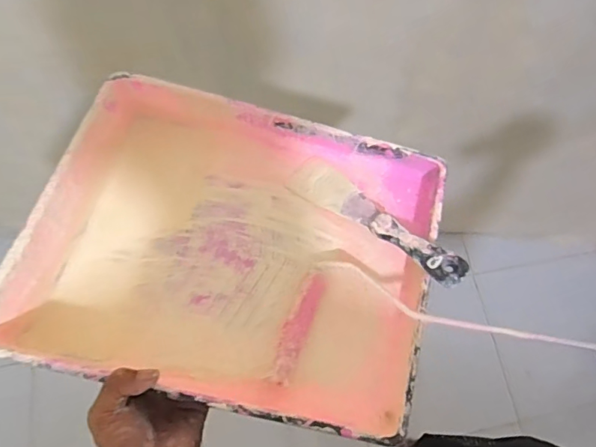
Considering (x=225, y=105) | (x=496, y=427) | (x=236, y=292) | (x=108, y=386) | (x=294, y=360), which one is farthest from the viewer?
(x=496, y=427)

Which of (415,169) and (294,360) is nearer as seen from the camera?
(294,360)

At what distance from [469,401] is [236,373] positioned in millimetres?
1060

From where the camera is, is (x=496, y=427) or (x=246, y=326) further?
(x=496, y=427)

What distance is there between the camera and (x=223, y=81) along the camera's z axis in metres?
0.806

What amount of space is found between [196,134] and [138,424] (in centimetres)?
28.5

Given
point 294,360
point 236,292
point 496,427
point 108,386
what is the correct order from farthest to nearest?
point 496,427 → point 236,292 → point 294,360 → point 108,386

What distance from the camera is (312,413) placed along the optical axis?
417mm

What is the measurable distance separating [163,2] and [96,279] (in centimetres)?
41.8

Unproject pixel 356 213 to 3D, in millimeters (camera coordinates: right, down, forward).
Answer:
(60, -10, 466)

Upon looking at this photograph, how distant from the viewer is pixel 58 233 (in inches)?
18.71

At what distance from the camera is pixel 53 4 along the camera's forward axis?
0.703m

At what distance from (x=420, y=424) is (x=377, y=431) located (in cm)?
96.0

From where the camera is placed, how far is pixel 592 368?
1.277 m

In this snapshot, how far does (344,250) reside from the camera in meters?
0.471

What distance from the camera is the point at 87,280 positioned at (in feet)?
1.657

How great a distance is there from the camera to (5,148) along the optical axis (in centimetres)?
119.7

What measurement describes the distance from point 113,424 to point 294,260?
0.198 m

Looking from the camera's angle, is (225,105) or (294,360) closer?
(294,360)

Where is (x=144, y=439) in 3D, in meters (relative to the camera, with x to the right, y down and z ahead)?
(-0.113, 0.161, 0.378)

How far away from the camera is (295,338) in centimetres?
41.8

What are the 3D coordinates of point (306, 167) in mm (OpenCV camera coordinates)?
(11, -59, 503)

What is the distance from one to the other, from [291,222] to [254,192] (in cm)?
5.2
